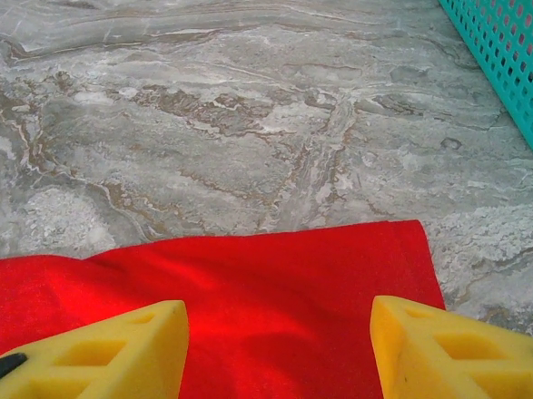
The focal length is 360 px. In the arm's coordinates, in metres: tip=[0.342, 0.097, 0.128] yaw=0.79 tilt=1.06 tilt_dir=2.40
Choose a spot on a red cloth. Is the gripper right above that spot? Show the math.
Red cloth: pixel (279, 303)
Where the gripper would land: (294, 369)
Offset right in the image ≈ -0.008 m
Offset up in the image ≈ 0.035 m
Image right, in the arm's axes = (cos(yaw), sin(yaw)) = (cos(0.79), sin(0.79)) = (0.704, 0.710)
Image up, in the arm's axes = (-sin(yaw), cos(yaw)) = (-0.710, 0.704)
Move = offset right × image right + offset up × image up = -0.008 × (0.704, 0.710) + 0.035 × (-0.710, 0.704) = (-0.030, 0.019) m
New position = tip + move = (0.342, 0.097) + (-0.030, 0.019) = (0.312, 0.116) m
Distance to move = √((-0.030)² + 0.019²) = 0.036 m
Lined up (within 0.02 m)? 0.036 ≥ 0.02, so no
